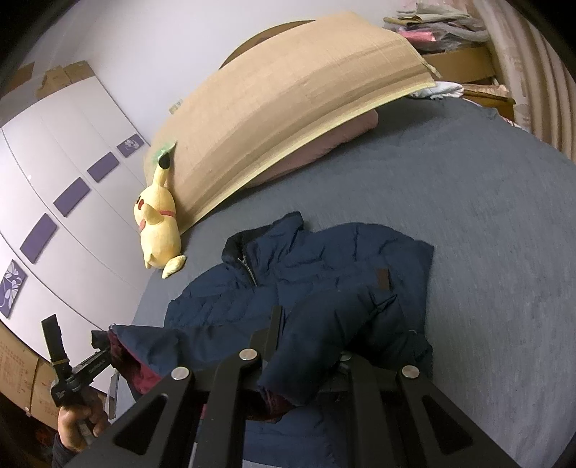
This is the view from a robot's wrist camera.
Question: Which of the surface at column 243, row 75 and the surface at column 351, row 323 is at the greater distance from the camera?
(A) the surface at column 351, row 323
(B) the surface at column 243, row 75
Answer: B

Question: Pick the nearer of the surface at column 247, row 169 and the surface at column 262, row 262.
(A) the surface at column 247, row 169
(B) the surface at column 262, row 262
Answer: B

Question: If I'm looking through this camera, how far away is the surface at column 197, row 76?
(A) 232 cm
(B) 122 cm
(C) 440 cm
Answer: B

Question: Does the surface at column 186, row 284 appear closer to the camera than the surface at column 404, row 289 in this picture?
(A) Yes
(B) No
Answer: B

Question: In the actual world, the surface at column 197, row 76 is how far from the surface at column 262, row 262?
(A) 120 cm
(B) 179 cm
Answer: B

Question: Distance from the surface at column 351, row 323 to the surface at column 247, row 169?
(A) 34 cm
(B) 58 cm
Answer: B

